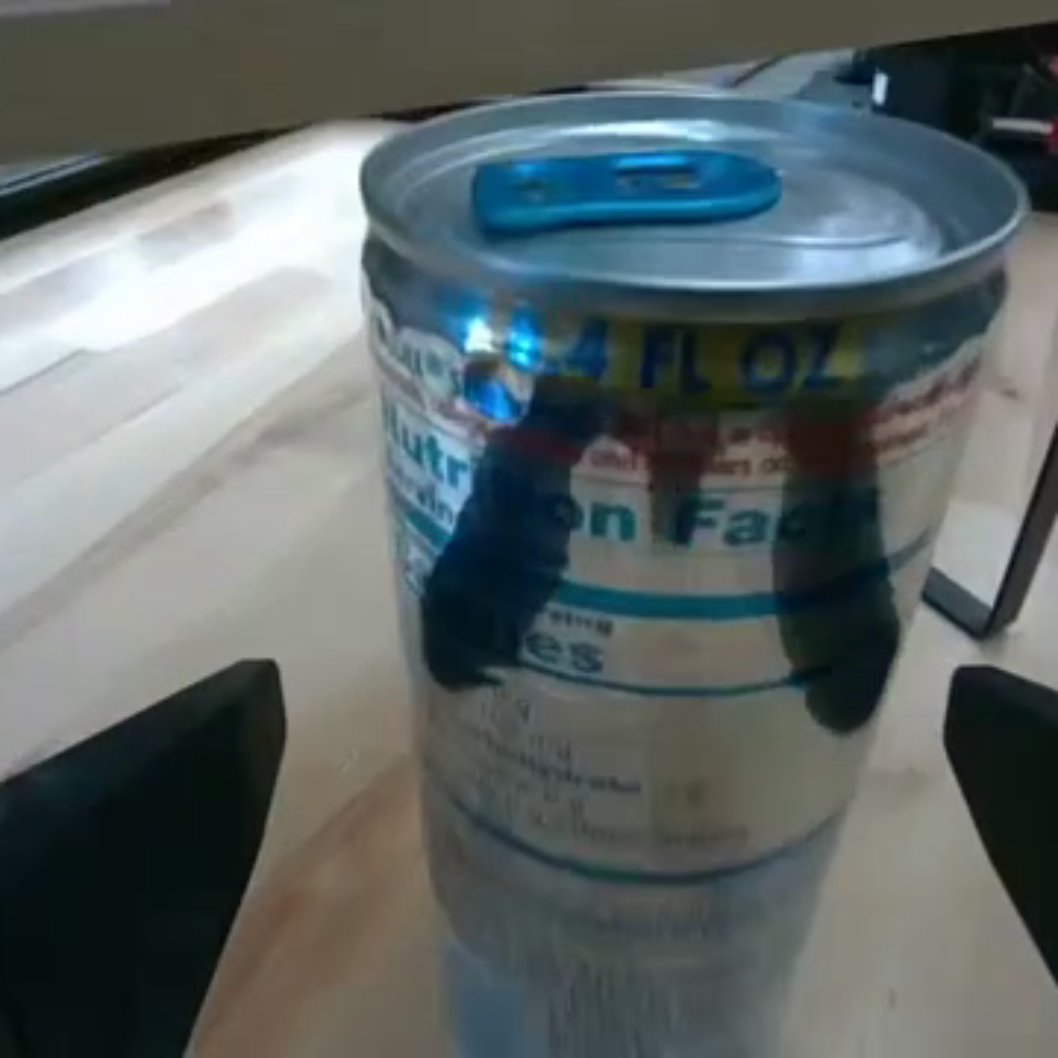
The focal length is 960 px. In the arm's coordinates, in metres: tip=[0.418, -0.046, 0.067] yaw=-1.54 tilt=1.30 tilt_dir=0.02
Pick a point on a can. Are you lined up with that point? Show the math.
Can: at (686, 501)
Going straight down, the gripper lands at: (619, 703)
Error right in the image ≈ -0.001 m
Error up in the image ≈ -0.024 m, ignoring height (the point only appears above the landing spot because of the viewpoint)
Image right, in the arm's axes = (cos(yaw), sin(yaw)) = (cos(-1.54), sin(-1.54)) = (0.031, -1.000)
Image up, in the arm's axes = (-sin(yaw), cos(yaw)) = (1.000, 0.031)
Move = error right × image right + error up × image up = -0.001 × (0.031, -1.000) + (-0.024) × (1.000, 0.031) = (-0.024, 0.000) m
Goal = tip + move = (0.418, -0.046) + (-0.024, 0.000) = (0.394, -0.046) m
Length of the move = √((-0.024)² + 0.000²) = 0.024 m
Lined up (within 0.02 m)? 0.024 ≥ 0.02, so no
